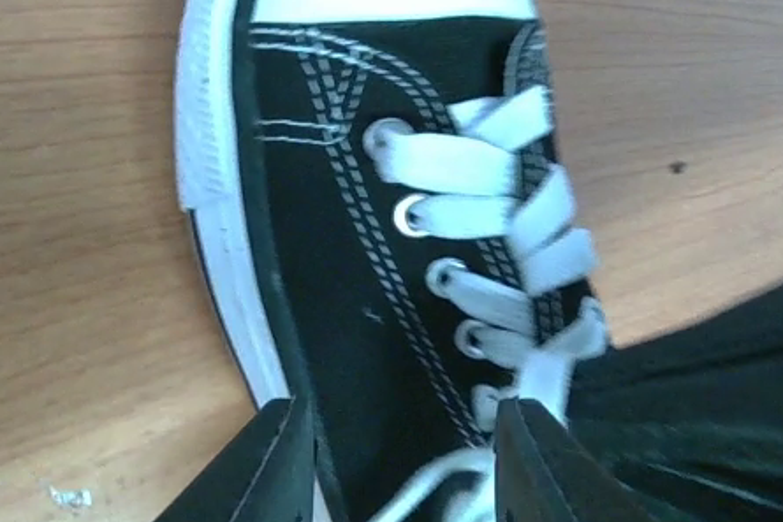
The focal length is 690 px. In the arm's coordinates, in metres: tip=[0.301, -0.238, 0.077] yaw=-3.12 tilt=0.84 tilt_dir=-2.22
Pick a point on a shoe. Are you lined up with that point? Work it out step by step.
Shoe: at (375, 190)
Where the gripper would land if lowered vertically: (231, 399)
Error right in the picture ≈ 0.016 m
Error up in the picture ≈ 0.043 m
Picture right, in the arm's axes = (cos(yaw), sin(yaw)) = (cos(-3.12), sin(-3.12)) = (-1.000, -0.022)
Picture up, in the arm's axes = (-sin(yaw), cos(yaw)) = (0.022, -1.000)
Move = error right * picture right + error up * picture up = 0.016 * (-1.000, -0.022) + 0.043 * (0.022, -1.000) = (-0.015, -0.043) m
New position = tip + move = (0.301, -0.238) + (-0.015, -0.043) = (0.286, -0.281) m
Distance to move = sqrt((-0.015)^2 + (-0.043)^2) = 0.046 m
Lined up (within 0.02 m)? 0.046 >= 0.02, so no
